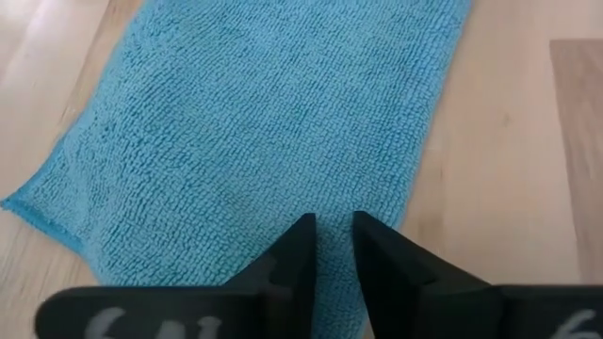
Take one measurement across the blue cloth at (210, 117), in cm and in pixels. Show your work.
Real size ≈ 14.1 cm
Edges: (100, 82), (411, 181)
Apparent size = √((411 − 100)² + (181 − 82)²) = 326 px
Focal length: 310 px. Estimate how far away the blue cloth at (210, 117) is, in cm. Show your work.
Depth = focal length × real size ÷ apparent size = 310 × 14.1 ÷ 326 = 13.4 cm
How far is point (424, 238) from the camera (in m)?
0.110
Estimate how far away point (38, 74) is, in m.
0.157
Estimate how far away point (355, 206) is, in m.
0.114
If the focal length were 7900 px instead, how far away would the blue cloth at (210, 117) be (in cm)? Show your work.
Depth = focal length × real size ÷ apparent size = 7900 × 14.1 ÷ 326 = 341.7 cm
